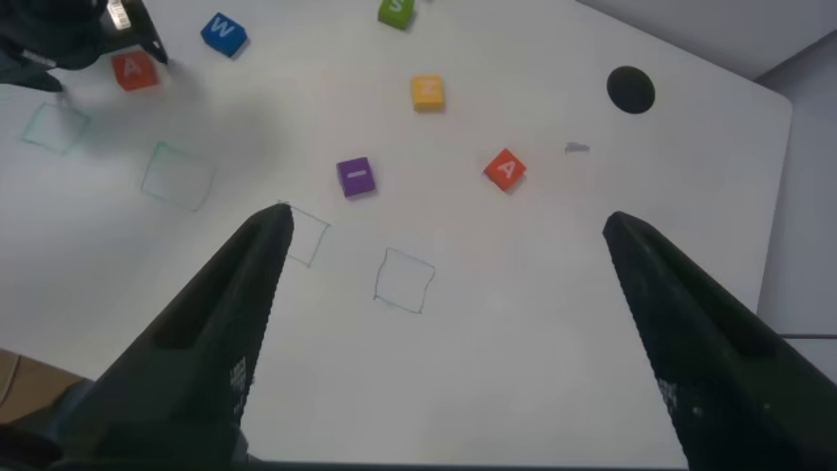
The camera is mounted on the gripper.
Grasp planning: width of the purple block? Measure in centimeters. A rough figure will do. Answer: 3cm
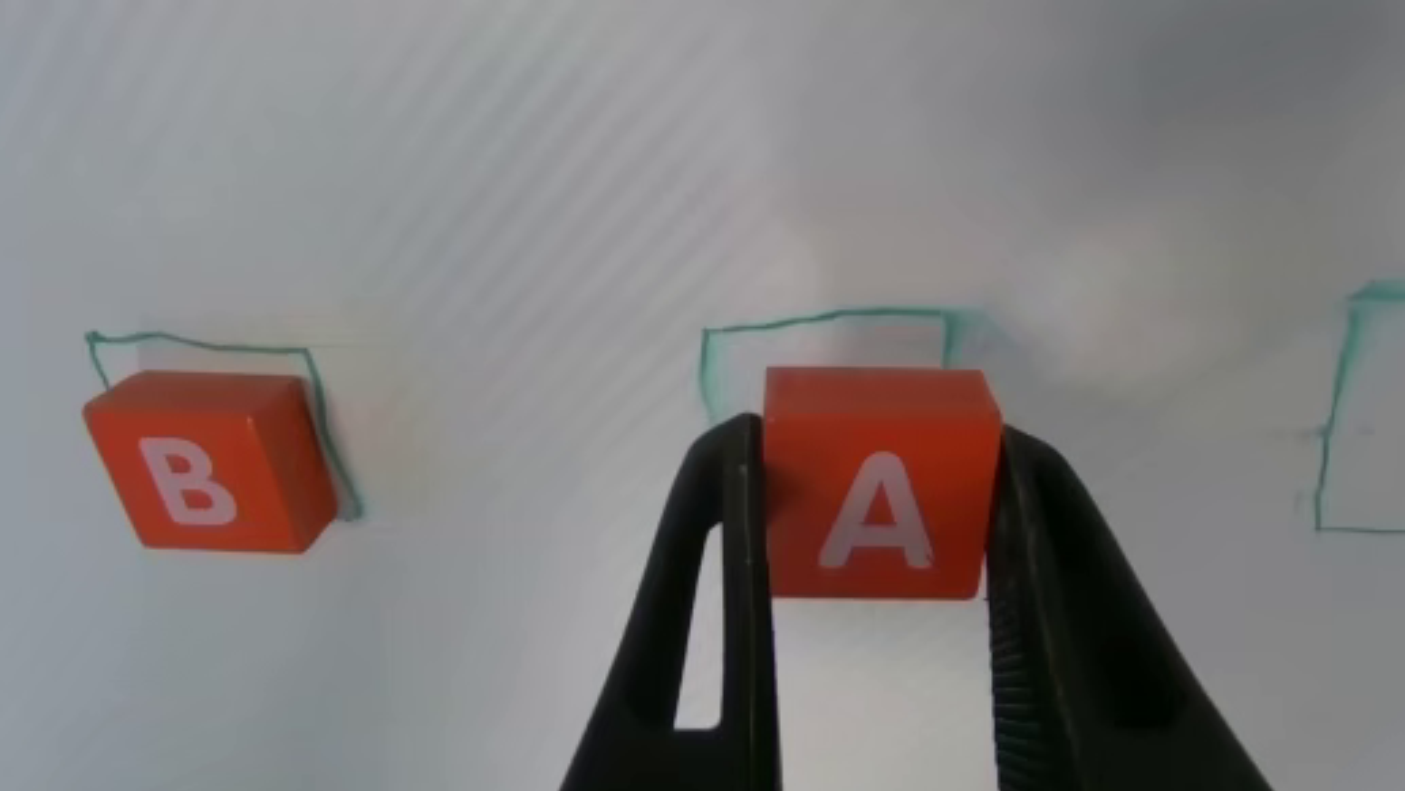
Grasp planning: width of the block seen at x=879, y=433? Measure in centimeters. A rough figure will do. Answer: 3cm
